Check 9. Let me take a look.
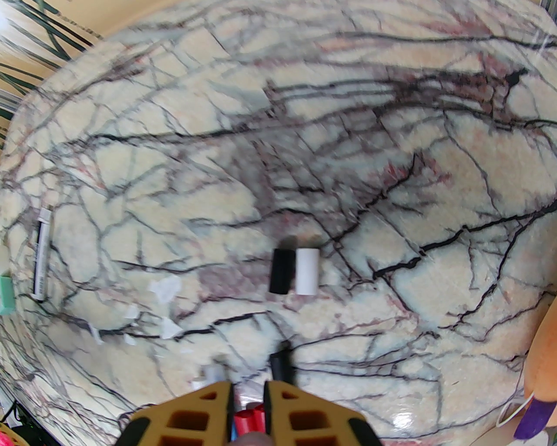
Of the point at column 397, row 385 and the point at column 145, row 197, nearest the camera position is the point at column 397, row 385.
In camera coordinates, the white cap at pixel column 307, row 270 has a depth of 0.19 m.
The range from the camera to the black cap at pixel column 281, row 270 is 0.20 m.
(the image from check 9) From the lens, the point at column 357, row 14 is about 0.21 m away.
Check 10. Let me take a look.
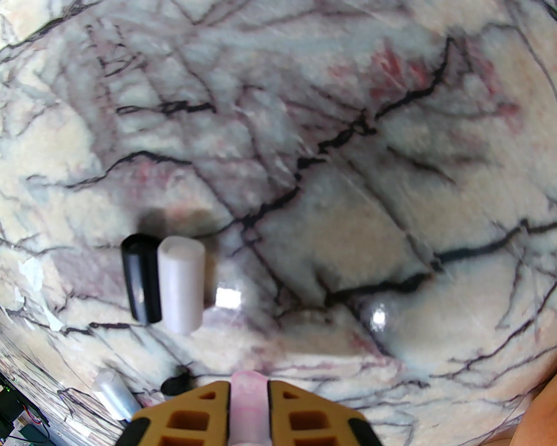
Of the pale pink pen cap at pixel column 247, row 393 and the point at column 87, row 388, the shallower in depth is the pale pink pen cap at pixel column 247, row 393.
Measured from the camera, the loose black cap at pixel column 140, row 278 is 0.09 m away.
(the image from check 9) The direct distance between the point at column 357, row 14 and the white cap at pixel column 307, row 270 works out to 0.24 m.
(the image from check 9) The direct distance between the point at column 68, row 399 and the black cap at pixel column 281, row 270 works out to 0.37 m.
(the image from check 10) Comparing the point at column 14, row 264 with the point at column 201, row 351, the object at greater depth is the point at column 14, row 264.
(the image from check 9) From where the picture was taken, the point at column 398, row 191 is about 0.19 m away.
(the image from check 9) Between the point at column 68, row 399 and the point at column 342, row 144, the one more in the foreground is the point at column 342, row 144.
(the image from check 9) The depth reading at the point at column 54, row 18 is 0.30 m.
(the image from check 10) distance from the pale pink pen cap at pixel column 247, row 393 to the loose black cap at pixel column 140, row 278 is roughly 0.05 m
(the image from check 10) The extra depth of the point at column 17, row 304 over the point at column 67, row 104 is 0.08 m.
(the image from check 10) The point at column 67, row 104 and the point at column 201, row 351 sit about 0.12 m from each other.
